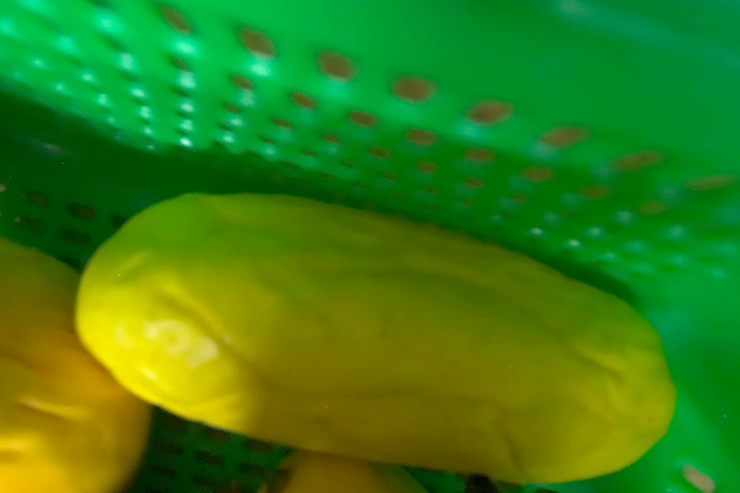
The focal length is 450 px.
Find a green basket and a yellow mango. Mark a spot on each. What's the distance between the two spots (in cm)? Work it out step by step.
Green basket: pixel (80, 30), depth ≈ 6.3 cm
Yellow mango: pixel (314, 325), depth ≈ 8.0 cm
Offset in the image plane ≈ 5.2 cm
Depth offset = 8.0 - 6.3 = 1.7 cm
Straight-line distance = sqrt(offset in the image plane^2 + depth offset^2) = sqrt(5.2^2 + 1.7^2) = 5.5 cm
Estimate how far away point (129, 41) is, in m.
0.063
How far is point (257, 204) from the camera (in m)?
0.091
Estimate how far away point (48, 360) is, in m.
0.084
